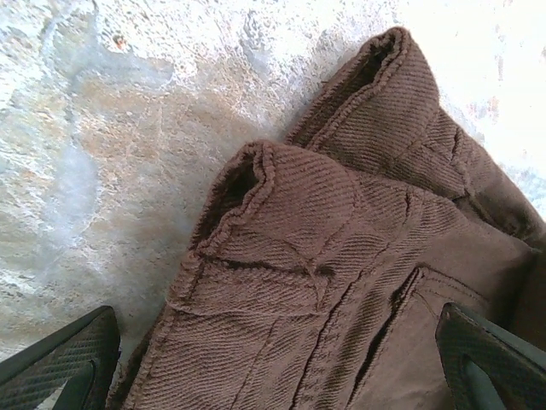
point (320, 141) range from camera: 9 cm.
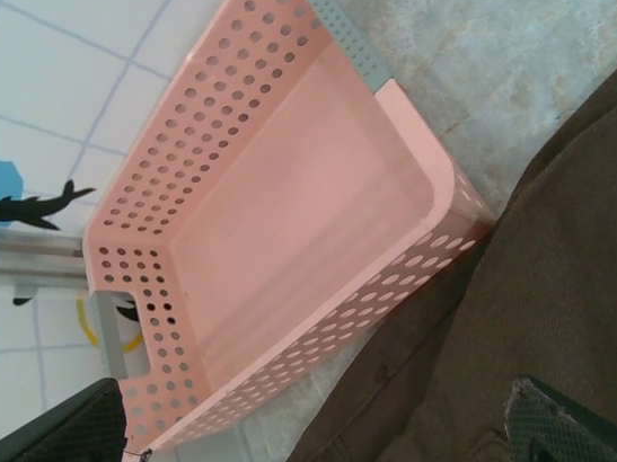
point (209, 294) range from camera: 39 cm.
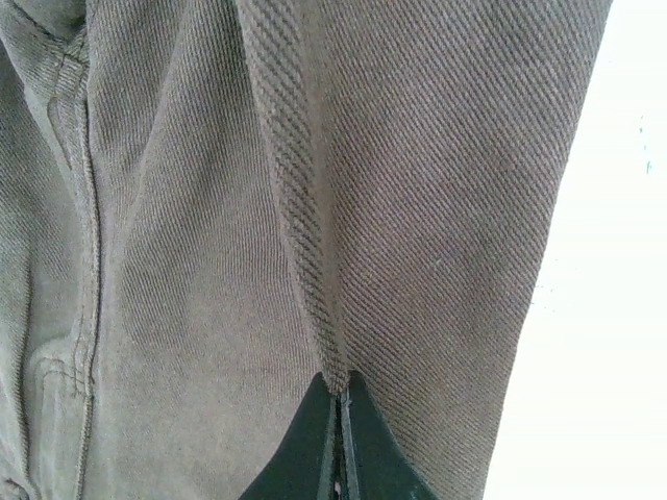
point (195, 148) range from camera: 11 cm.
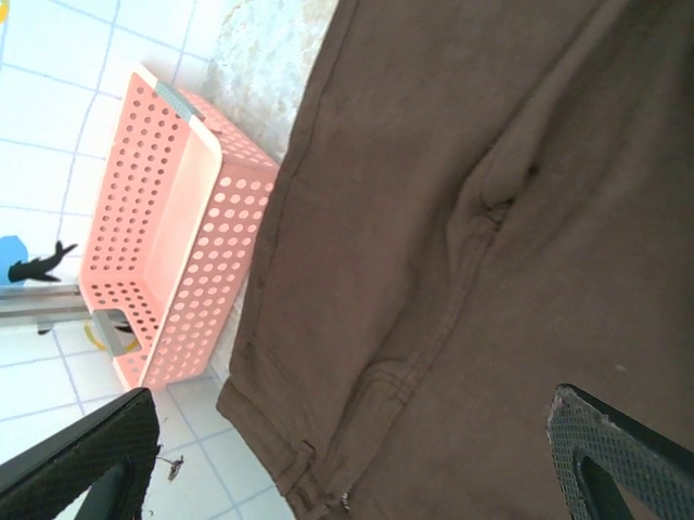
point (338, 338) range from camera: 35 cm.
